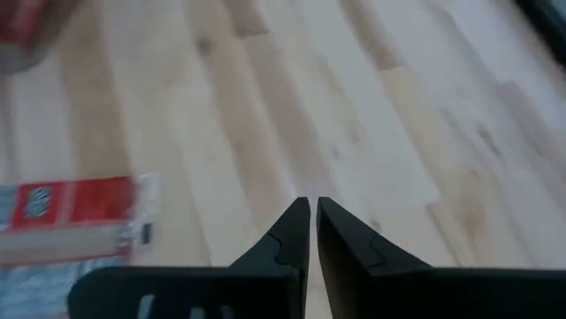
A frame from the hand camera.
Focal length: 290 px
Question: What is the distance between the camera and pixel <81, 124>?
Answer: 26.7 cm

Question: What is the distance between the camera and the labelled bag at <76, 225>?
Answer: 22.6 cm

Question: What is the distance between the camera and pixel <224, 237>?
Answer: 24.4 cm

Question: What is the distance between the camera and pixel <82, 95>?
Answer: 27.7 cm

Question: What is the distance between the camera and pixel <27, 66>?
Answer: 28.1 cm

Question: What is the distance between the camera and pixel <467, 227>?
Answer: 26.5 cm

